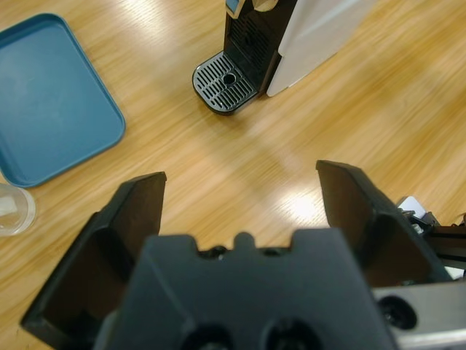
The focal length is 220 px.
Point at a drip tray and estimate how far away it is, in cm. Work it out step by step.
Position in the image: (220, 84)
Endpoints: (203, 63), (239, 107)
Apparent size = √((239 - 203)² + (107 - 63)²) = 57 px
Real size ≈ 8.4 cm
Depth = focal length × real size / apparent size = 220 × 8.4 / 57 = 32.4 cm
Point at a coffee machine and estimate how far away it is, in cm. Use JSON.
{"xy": [277, 39], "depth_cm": 23.0}
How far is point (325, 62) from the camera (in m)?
0.38
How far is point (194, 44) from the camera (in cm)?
34.7
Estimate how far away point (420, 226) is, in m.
0.32
